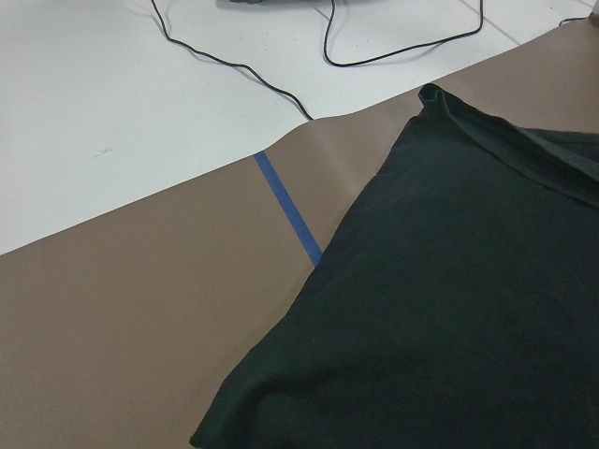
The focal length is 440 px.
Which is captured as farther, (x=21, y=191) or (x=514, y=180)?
(x=21, y=191)

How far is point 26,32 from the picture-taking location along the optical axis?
711mm

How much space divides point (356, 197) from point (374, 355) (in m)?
0.135

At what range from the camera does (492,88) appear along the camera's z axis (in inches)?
15.71

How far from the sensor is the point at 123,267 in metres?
0.329

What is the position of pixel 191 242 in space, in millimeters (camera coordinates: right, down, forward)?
(-84, 12, 336)

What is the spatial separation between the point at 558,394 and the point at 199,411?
0.209m

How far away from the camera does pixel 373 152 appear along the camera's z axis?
1.211 feet

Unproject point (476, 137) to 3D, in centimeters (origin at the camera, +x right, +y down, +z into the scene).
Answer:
(14.1, -7.2, 34.8)

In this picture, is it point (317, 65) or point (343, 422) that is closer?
point (343, 422)

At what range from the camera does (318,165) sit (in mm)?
366

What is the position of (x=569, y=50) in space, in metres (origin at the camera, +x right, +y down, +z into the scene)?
(0.259, -0.170, 0.416)

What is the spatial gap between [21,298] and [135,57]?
450 millimetres

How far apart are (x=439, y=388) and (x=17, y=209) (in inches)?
19.54

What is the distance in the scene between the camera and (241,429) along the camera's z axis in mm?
239

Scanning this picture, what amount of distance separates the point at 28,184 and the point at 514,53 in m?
0.558

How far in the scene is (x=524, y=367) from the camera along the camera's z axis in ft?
0.829

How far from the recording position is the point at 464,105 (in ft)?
1.185

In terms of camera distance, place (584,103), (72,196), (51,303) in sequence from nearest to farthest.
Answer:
1. (51,303)
2. (584,103)
3. (72,196)

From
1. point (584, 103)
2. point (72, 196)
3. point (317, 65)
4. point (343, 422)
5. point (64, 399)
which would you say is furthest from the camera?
point (317, 65)

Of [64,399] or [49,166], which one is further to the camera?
[49,166]

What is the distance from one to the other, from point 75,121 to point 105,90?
6.5cm

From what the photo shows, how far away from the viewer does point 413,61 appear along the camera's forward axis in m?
0.592
